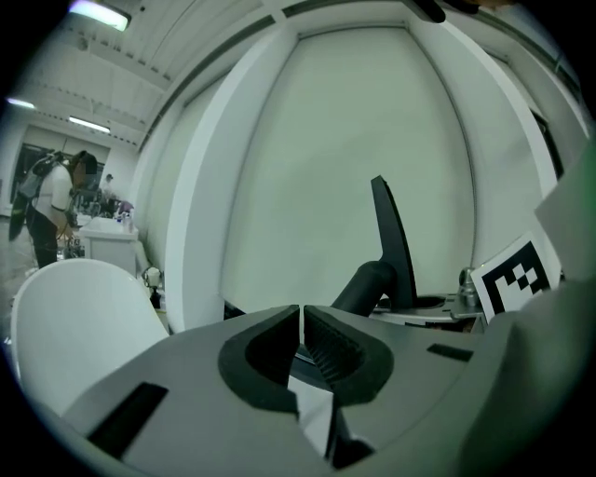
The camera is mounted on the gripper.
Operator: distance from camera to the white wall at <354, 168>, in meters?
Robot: Looks like 0.363 meters.
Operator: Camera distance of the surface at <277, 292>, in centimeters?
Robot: Estimated at 43.9 centimeters.
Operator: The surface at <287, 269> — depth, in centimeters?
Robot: I'd estimate 43.3 centimeters.
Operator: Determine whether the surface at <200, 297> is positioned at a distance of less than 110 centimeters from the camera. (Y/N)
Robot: Y
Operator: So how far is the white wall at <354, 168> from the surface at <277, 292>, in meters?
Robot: Best guess: 0.445 meters.
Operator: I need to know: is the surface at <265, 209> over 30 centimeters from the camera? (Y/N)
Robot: Y
